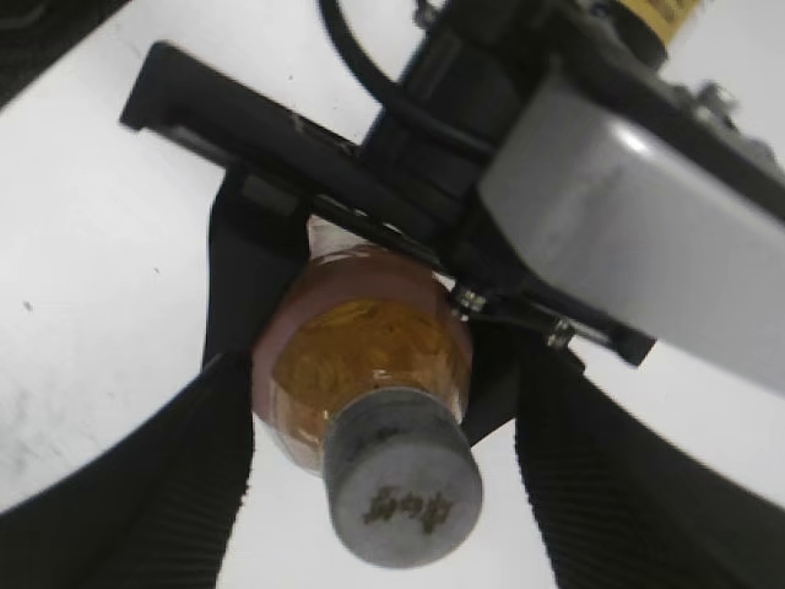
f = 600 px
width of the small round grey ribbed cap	2.6 cm
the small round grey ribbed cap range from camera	10.5 cm
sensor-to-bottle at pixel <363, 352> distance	13.3 cm
